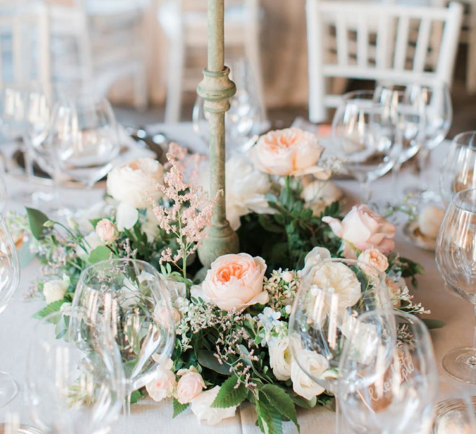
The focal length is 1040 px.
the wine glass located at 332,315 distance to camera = 0.99 m.
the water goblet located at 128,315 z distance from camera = 1.00 m.
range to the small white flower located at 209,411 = 1.07 m.
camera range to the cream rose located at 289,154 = 1.27 m.
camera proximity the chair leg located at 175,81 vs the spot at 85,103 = The spot at 85,103.
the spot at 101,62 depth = 3.55 m.
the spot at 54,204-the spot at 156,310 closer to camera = The spot at 156,310.
